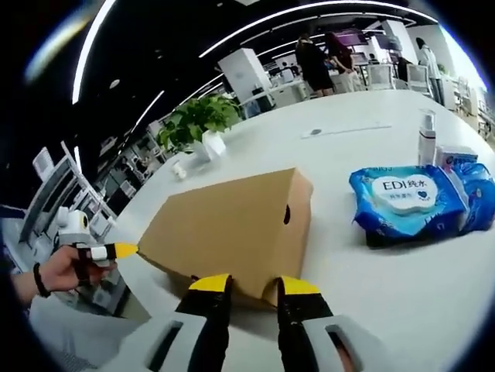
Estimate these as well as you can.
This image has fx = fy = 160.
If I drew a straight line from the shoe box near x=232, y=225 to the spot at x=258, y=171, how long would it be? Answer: ~11.3 in.
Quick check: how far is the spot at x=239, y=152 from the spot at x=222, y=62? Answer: ~221.5 in.
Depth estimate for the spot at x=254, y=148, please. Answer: ~22.7 in.
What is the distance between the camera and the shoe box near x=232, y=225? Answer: ~6.3 in.
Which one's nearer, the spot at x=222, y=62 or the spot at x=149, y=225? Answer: The spot at x=149, y=225.
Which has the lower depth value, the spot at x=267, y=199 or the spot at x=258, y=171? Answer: The spot at x=267, y=199.
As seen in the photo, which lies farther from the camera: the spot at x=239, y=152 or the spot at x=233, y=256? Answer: The spot at x=239, y=152.
